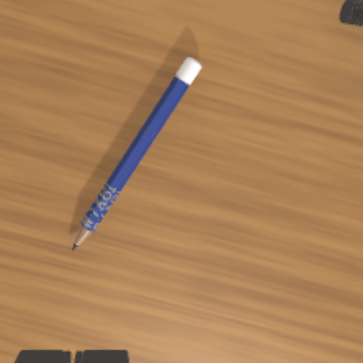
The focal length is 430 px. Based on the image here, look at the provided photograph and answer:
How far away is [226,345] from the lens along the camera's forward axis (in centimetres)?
25.9

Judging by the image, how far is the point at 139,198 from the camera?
0.756 feet

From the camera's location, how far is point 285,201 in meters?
0.24

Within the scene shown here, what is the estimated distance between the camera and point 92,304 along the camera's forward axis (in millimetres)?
242

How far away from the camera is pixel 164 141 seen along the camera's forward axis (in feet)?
0.74

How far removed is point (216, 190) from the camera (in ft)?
0.77

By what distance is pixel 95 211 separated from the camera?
220mm

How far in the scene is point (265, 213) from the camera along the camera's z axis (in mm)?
241

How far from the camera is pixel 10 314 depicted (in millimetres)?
238
